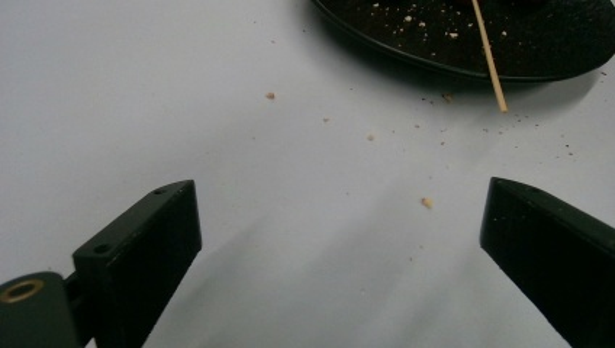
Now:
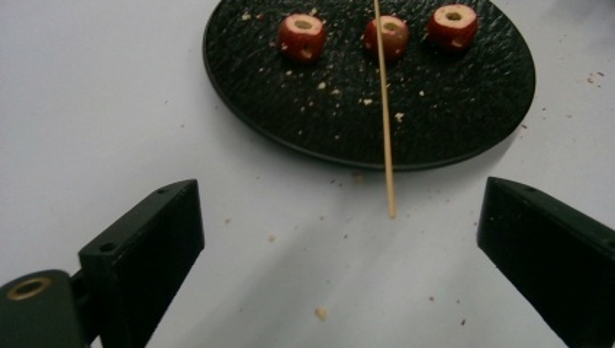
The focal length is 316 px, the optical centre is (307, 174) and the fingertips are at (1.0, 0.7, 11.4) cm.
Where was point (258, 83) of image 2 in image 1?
[351, 8]
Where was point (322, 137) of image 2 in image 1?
[420, 52]
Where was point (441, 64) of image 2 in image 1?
[520, 14]
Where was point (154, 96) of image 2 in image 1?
[242, 17]
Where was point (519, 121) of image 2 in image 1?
[603, 62]
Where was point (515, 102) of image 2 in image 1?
[604, 40]
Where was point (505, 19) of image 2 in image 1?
out of view
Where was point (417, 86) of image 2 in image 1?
[500, 27]
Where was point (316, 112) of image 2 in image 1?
[408, 36]
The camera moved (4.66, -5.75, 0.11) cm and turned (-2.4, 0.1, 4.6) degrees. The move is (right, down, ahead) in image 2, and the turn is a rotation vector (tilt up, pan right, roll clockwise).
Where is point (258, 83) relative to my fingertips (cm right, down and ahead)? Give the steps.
In image 1: (351, 8)
Lens distortion: small
With the camera's turn undone = (351, 8) rotated by (2.4, -0.1, -4.6) degrees = (337, -12)
Parallax in y = -12 - 83 = -95 px
Pixels from centre = -12 - 174 = -186 px
Depth = (focal length * move down - pixels from centre * move ahead) / parallax = (316 * (-5.75) - (-186) * 0.11) / (-95) = (-1817 - (-20.46)) / (-95) = -1796.54 / (-95) = 18.9 cm
Right of the camera = (x - centre x) * depth / focal length = (258 - 307) * 18.9 / 316 = -2.9 cm
Down from the camera = (y - centre y) * depth / focal length = (83 - 174) * 18.9 / 316 = -5.4 cm
From the fingertips = (right, down, depth) - fingertips = (-2.9, -5.4, 18.9) - (1.0, 0.7, 11.4) = (-3.9, -6.1, 7.5) cm
Between the fingers? no
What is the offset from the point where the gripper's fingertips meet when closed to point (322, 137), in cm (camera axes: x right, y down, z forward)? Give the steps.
In image 1: (420, 52)
Lens distortion: small
With the camera's turn undone = (420, 52) rotated by (2.4, -0.1, -4.6) degrees = (411, 28)
Parallax in y = 28 - 137 = -109 px
Pixels from centre = 28 - 174 = -146 px
Depth = (focal length * move down - pixels from centre * move ahead) / parallax = (316 * (-5.75) - (-146) * 0.11) / (-109) = (-1817 - (-16.06)) / (-109) = -1800.94 / (-109) = 16.5 cm
Right of the camera = (x - centre x) * depth / focal length = (322 - 307) * 16.5 / 316 = 0.8 cm
Down from the camera = (y - centre y) * depth / focal length = (137 - 174) * 16.5 / 316 = -1.9 cm
From the fingertips = (right, down, depth) - fingertips = (0.8, -1.9, 16.5) - (1.0, 0.7, 11.4) = (-0.2, -2.6, 5.1) cm
Between the fingers? no
